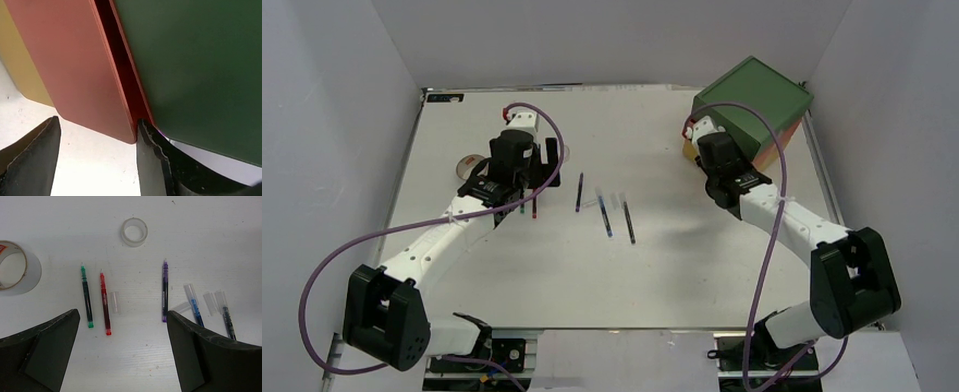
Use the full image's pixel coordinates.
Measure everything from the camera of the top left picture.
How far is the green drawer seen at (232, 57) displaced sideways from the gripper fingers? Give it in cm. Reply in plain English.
The lateral move that lines the hand up with the green drawer seen at (232, 57) is 4.4 cm right.
